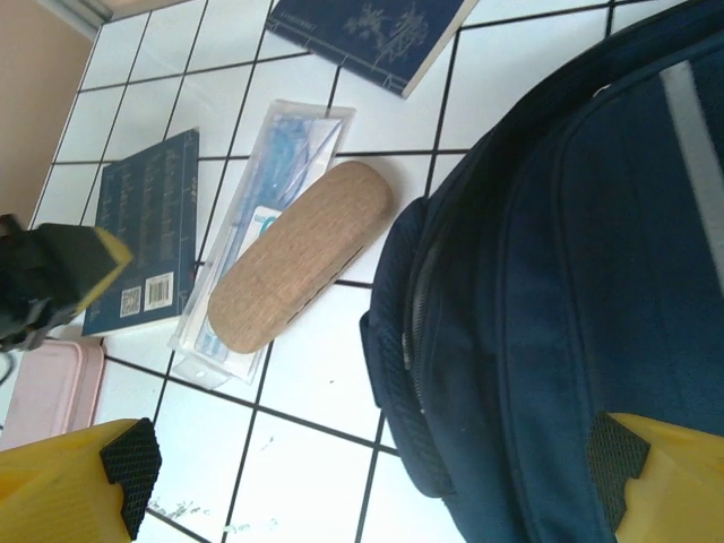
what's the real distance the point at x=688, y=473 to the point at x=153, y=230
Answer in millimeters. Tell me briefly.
That's roughly 430 millimetres.
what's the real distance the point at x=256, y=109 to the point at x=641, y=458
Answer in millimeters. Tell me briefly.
That's roughly 405 millimetres.
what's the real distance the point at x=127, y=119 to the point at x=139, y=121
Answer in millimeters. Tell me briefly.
That's roughly 25 millimetres.
